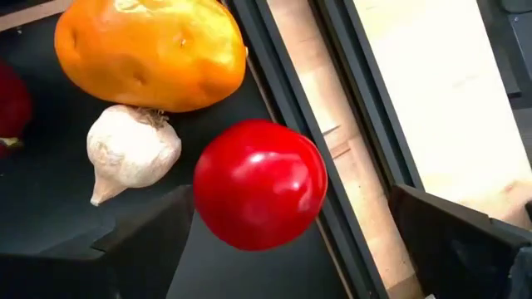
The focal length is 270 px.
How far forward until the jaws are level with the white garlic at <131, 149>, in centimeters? 3.2cm
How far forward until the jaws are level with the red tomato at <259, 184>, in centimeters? 1.5cm
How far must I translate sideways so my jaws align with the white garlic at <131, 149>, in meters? 0.082m to the left
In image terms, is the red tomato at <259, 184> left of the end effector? yes
